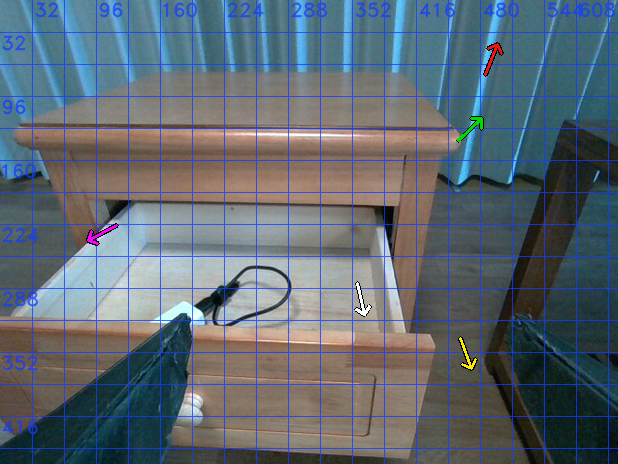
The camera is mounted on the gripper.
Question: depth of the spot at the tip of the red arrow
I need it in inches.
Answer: Looks like 46.6 inches.

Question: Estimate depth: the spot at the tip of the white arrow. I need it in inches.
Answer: Estimated at 17.2 inches.

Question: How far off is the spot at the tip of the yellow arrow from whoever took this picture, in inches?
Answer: I'd estimate 28.9 inches.

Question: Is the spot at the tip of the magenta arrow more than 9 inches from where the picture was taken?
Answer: yes

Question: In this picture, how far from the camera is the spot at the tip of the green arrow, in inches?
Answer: Close to 52.1 inches.

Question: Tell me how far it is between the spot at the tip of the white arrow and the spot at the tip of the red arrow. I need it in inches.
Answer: Just about 44.8 inches.

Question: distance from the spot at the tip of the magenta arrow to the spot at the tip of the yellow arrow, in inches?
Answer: My estimate is 27.1 inches.

